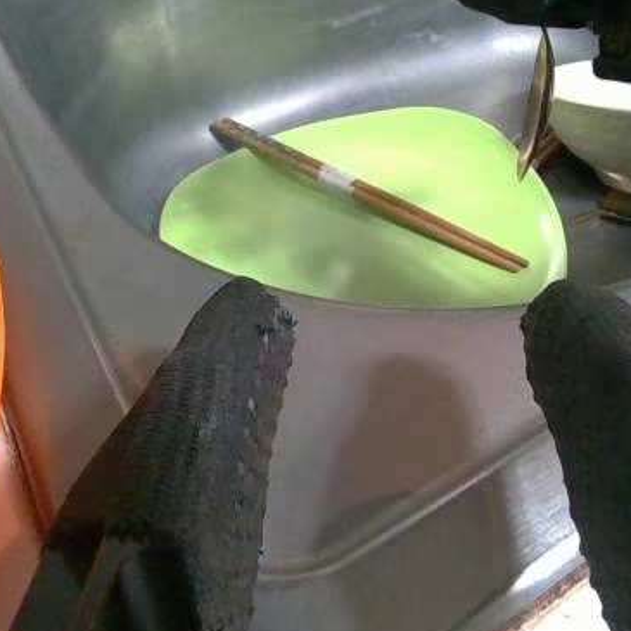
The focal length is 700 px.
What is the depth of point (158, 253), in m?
0.153
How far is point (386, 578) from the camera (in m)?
0.100
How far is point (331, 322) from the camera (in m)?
0.136
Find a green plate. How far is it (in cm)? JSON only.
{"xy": [239, 216], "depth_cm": 39.8}
